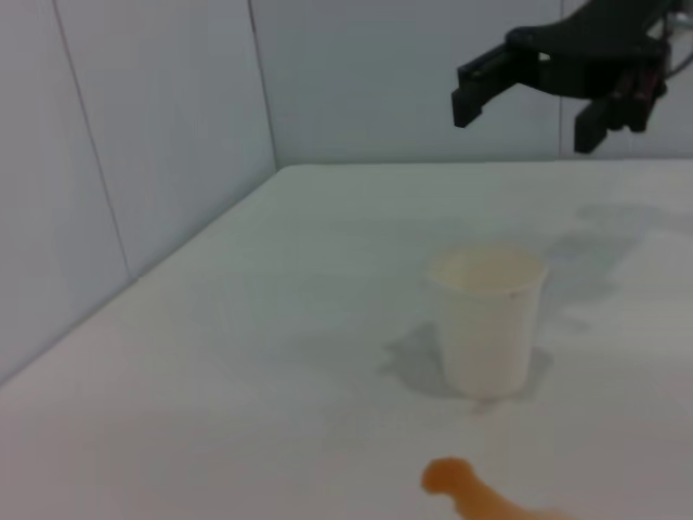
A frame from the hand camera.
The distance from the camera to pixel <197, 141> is 722 mm.
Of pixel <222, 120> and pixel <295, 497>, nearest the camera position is pixel <295, 497>.
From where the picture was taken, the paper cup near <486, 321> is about 379 mm away.
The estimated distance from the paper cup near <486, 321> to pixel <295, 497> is 144 mm.
